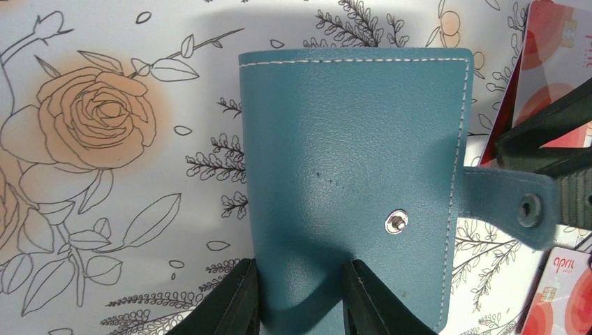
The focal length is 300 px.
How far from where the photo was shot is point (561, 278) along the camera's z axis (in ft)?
0.54

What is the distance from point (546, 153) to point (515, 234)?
0.05 meters

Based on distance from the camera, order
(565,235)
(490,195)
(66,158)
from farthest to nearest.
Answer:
1. (565,235)
2. (490,195)
3. (66,158)

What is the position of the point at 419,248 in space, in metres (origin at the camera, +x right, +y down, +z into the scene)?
(0.041, 0.028, 0.102)

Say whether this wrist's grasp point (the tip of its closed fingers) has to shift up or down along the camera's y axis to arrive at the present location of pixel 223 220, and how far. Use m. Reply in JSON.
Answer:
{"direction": "up", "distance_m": 0.018}

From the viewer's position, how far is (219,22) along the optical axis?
0.08 m

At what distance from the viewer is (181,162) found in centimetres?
8.7

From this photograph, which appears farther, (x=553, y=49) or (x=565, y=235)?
(x=565, y=235)

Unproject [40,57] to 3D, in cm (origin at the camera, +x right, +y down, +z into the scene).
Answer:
(-6.1, -2.6, 7.1)

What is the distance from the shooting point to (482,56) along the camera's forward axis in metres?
0.12

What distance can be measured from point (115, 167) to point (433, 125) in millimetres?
91

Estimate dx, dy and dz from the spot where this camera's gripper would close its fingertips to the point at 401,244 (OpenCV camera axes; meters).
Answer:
(0.032, -0.009, 0.003)

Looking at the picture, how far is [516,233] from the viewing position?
0.09m

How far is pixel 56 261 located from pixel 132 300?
2.3 cm

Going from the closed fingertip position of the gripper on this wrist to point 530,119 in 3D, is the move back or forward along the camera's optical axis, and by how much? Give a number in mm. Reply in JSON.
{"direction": "forward", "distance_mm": 23}

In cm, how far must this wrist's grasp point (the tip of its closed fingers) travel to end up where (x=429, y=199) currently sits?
4.8

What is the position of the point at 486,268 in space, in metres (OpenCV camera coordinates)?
(0.092, 0.049, 0.145)

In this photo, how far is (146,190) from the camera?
0.278 ft

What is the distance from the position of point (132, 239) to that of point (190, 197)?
20 mm

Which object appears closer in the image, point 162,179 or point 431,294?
point 162,179

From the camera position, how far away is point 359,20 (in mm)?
98

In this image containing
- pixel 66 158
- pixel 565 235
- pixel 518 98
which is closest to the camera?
pixel 66 158

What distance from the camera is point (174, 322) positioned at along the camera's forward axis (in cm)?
9.4

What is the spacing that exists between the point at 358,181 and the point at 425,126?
2.6 centimetres

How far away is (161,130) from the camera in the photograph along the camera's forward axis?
83 mm

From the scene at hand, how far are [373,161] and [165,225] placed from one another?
63 millimetres
